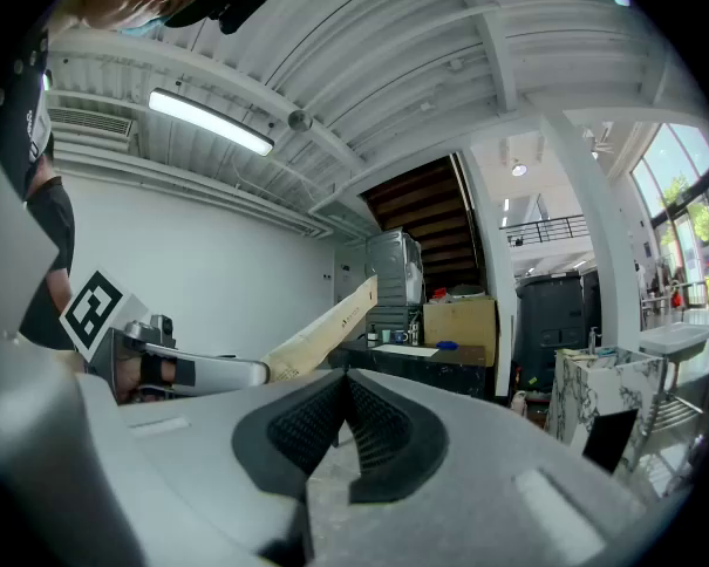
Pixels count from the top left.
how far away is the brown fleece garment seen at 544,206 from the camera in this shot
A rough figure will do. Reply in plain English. There isn't a brown fleece garment in this view.
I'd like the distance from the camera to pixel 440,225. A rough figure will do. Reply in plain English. Roughly 2.3 metres.
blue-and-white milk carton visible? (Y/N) N
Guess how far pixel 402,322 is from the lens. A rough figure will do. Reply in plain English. The camera is 1.7 metres from pixel 402,322.
